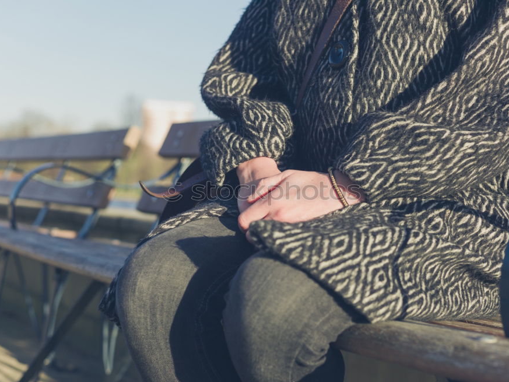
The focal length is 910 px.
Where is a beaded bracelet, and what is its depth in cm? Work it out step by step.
Pixel: (337, 188)
Edge pixels: (328, 167), (346, 207)
Apparent size = √((346 − 328)² + (207 − 167)²) = 44 px
Real size ≈ 6.4 cm
Distance = focal length × real size ÷ apparent size = 910 × 6.4 ÷ 44 = 132.4 cm
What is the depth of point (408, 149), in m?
1.311
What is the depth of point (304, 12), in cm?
153.2
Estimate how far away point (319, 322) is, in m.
1.223
